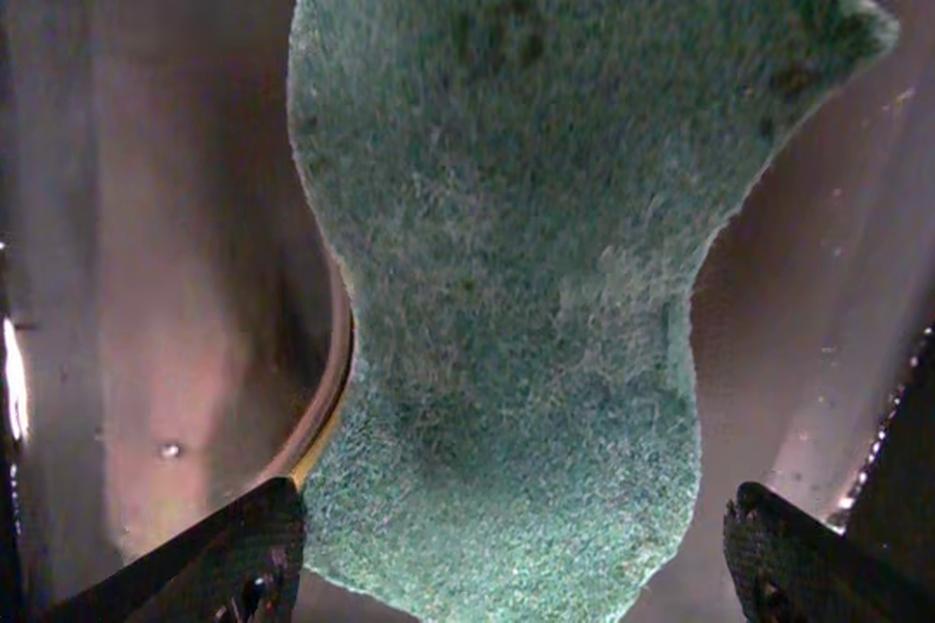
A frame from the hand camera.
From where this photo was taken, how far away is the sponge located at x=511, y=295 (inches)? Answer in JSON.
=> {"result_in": 3.1}
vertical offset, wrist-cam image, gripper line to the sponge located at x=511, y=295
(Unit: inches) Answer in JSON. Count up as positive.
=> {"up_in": 1.6}
